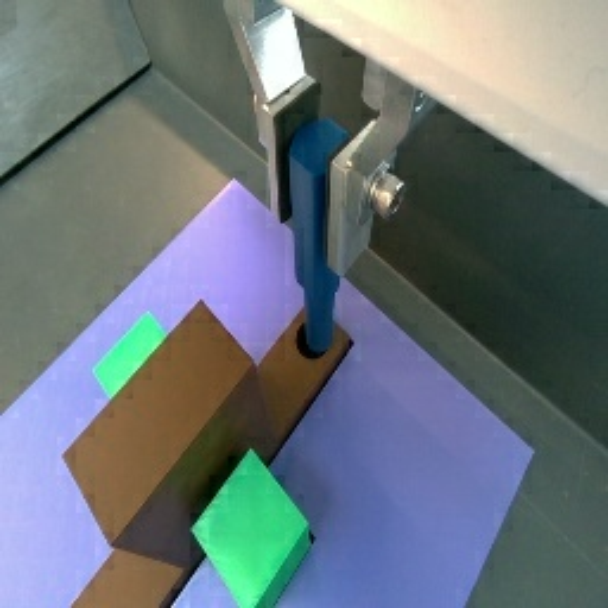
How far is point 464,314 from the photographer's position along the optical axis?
27.1 cm

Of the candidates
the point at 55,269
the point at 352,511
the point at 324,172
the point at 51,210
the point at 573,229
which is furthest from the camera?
the point at 51,210

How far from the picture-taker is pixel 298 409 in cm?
19.4

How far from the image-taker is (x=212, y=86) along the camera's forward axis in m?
0.368

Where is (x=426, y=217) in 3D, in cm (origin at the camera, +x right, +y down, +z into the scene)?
(9.2, -4.6, 26.4)

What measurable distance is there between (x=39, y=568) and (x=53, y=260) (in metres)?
0.214

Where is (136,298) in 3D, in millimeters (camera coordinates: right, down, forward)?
(-104, -3, 238)

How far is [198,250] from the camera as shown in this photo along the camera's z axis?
9.88 inches

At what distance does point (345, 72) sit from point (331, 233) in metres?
0.159

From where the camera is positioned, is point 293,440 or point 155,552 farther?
point 293,440

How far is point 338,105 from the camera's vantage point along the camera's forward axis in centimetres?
27.5

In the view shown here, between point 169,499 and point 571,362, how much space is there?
0.793ft

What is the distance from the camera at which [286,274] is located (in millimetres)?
240

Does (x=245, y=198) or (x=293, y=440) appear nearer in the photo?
(x=293, y=440)

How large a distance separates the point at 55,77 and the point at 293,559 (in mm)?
434

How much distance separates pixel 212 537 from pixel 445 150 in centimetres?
21.3

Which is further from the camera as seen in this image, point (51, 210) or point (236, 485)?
point (51, 210)

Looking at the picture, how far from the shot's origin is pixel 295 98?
13.1 centimetres

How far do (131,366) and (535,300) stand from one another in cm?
23.5

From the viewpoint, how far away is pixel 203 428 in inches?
4.80

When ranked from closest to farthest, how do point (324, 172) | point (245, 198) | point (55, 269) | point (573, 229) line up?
1. point (324, 172)
2. point (573, 229)
3. point (245, 198)
4. point (55, 269)

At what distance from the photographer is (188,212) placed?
13.35 inches

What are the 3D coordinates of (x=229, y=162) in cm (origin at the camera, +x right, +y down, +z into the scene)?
(-6.7, -10.4, 36.2)
